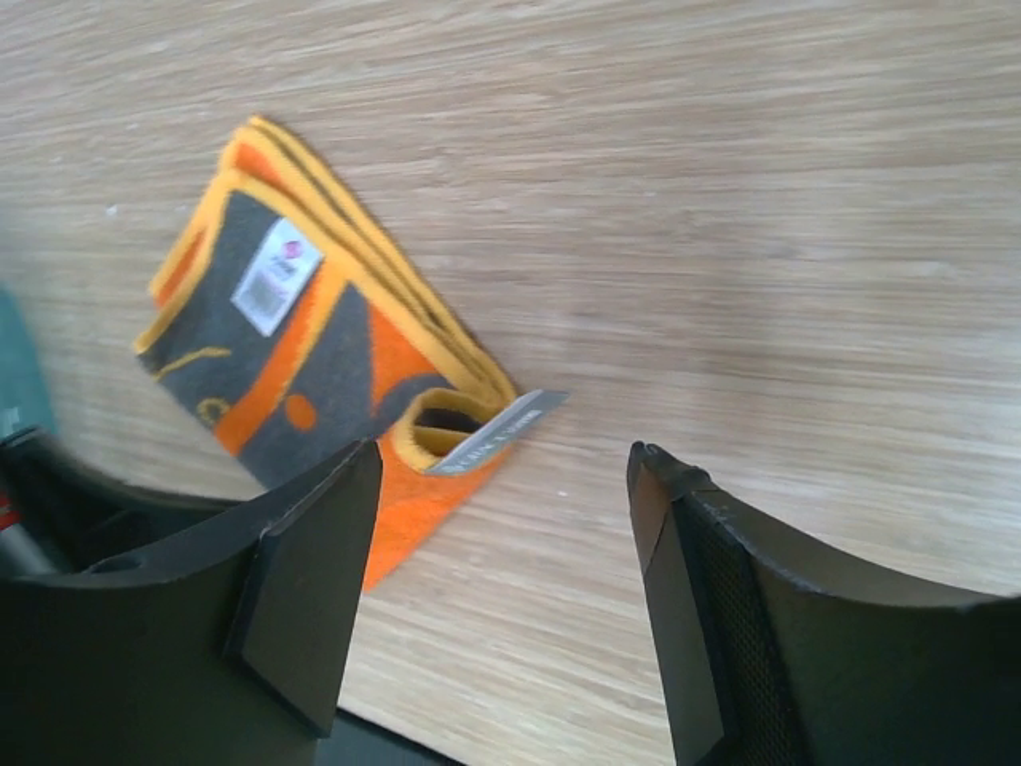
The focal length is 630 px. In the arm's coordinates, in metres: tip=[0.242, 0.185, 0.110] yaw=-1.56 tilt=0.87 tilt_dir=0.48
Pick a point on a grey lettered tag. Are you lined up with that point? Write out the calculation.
Grey lettered tag: pixel (530, 407)
Where the gripper would land if lowered vertically: (629, 402)
Error right in the picture: about -0.034 m
Error up in the picture: about -0.003 m
Picture right, in the arm's axes = (cos(yaw), sin(yaw)) = (cos(-1.56), sin(-1.56)) = (0.011, -1.000)
Picture up, in the arm's axes = (-sin(yaw), cos(yaw)) = (1.000, 0.011)
Move = error right * picture right + error up * picture up = -0.034 * (0.011, -1.000) + (-0.003) * (1.000, 0.011) = (-0.003, 0.034) m
Goal = tip + move = (0.242, 0.185) + (-0.003, 0.034) = (0.239, 0.219) m
Distance to move = sqrt((-0.003)^2 + 0.034^2) = 0.034 m
Lined up (within 0.02 m)? 0.034 >= 0.02, so no
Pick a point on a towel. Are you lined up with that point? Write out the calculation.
Towel: pixel (299, 335)
Where the gripper would land if lowered vertically: (629, 402)
Error right in the picture: about -0.158 m
Error up in the picture: about 0.021 m
Picture right, in the arm's axes = (cos(yaw), sin(yaw)) = (cos(-1.56), sin(-1.56)) = (0.011, -1.000)
Picture up, in the arm's axes = (-sin(yaw), cos(yaw)) = (1.000, 0.011)
Move = error right * picture right + error up * picture up = -0.158 * (0.011, -1.000) + 0.021 * (1.000, 0.011) = (0.019, 0.158) m
Goal = tip + move = (0.242, 0.185) + (0.019, 0.158) = (0.261, 0.343) m
Distance to move = sqrt(0.019^2 + 0.158^2) = 0.159 m
Lined up (within 0.02 m)? 0.159 >= 0.02, so no
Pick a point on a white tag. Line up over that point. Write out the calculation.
White tag: pixel (284, 262)
Where the gripper would land if lowered vertically: (629, 402)
Error right in the picture: about -0.164 m
Error up in the picture: about 0.055 m
Picture right, in the arm's axes = (cos(yaw), sin(yaw)) = (cos(-1.56), sin(-1.56)) = (0.011, -1.000)
Picture up, in the arm's axes = (-sin(yaw), cos(yaw)) = (1.000, 0.011)
Move = error right * picture right + error up * picture up = -0.164 * (0.011, -1.000) + 0.055 * (1.000, 0.011) = (0.053, 0.165) m
Goal = tip + move = (0.242, 0.185) + (0.053, 0.165) = (0.295, 0.350) m
Distance to move = sqrt(0.053^2 + 0.165^2) = 0.173 m
Lined up to begin with (within 0.02 m)? 0.173 >= 0.02, so no
